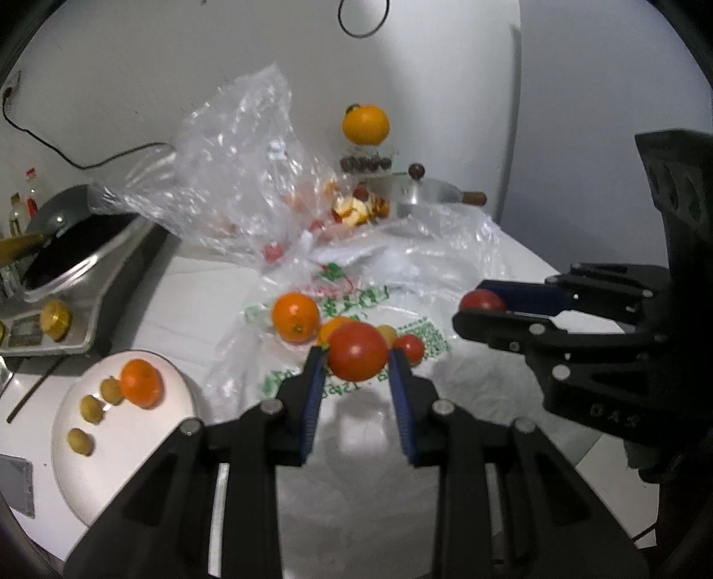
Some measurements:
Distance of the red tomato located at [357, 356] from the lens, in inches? 4.3in
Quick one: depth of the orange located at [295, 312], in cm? 23.4cm
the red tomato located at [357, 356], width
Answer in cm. 2.6cm
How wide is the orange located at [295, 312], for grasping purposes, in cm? 4.4cm
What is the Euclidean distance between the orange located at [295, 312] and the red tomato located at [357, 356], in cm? 13.5cm
